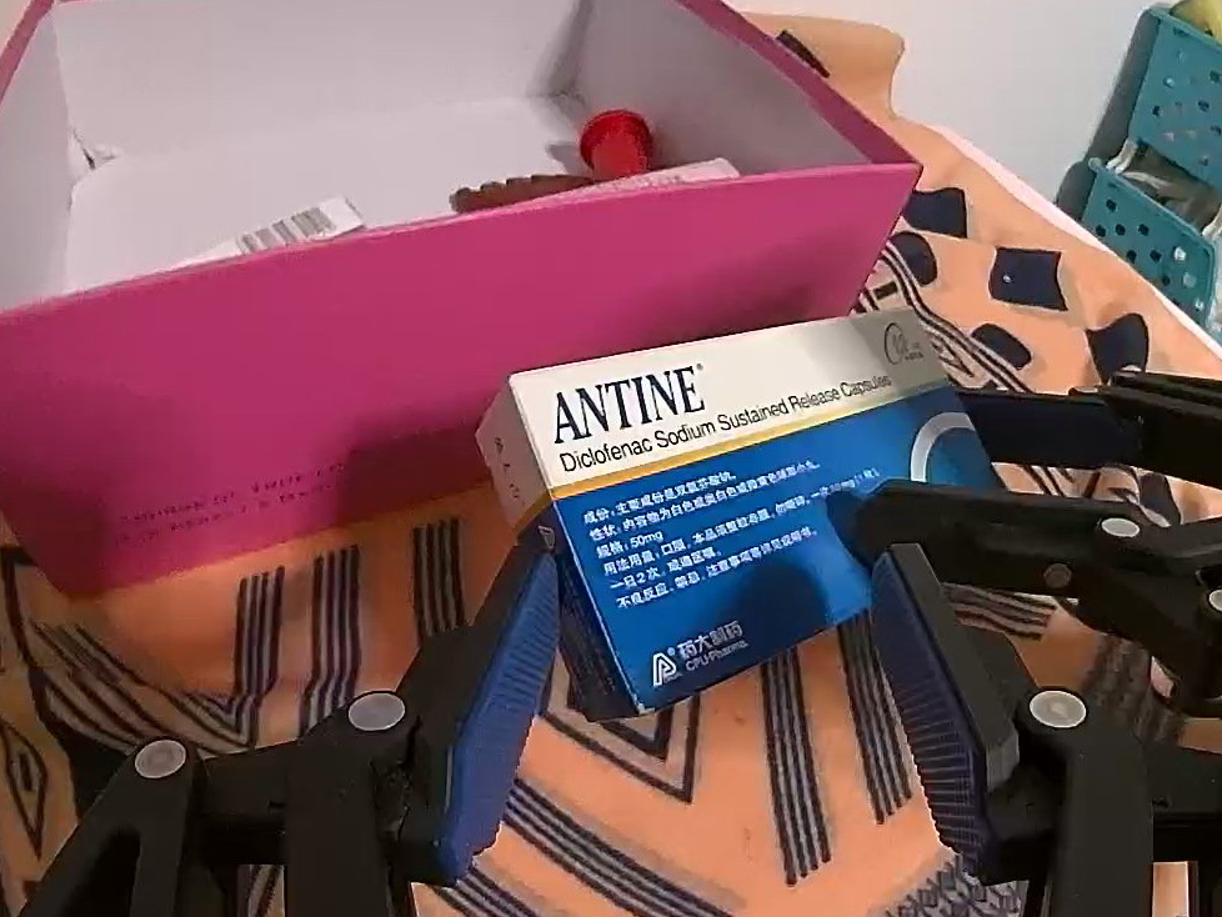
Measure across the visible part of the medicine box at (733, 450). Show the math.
Physical span ≈ 5.8 cm
Endpoints: (693, 343), (805, 638)
Span in the image = √((805 - 693)² + (638 - 343)²) = 316 px
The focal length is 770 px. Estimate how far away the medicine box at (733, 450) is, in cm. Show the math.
Distance = focal length · physical span / span in the image = 770 · 5.8 / 316 = 14.1 cm
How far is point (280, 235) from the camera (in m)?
0.192
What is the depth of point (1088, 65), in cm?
75.3
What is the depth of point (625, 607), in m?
0.115
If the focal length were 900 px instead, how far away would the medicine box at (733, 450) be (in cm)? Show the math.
Distance = focal length · physical span / span in the image = 900 · 5.8 / 316 = 16.5 cm
